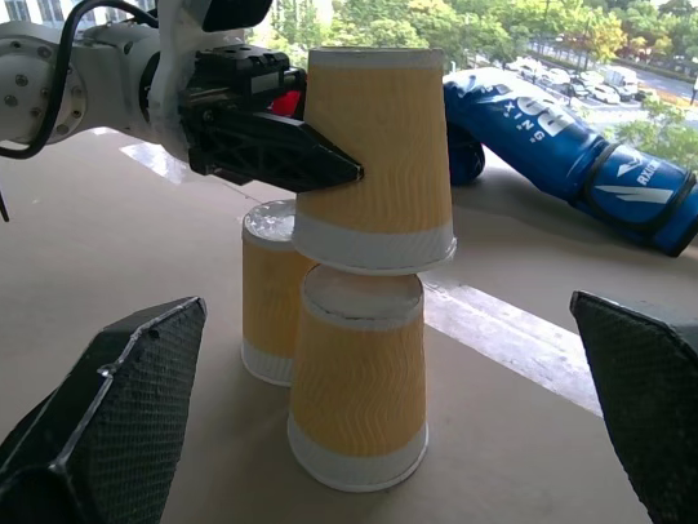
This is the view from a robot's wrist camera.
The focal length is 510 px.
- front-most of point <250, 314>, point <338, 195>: point <338, 195>
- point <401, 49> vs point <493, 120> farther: point <493, 120>
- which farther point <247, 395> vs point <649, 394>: point <247, 395>
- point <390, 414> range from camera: 21 cm
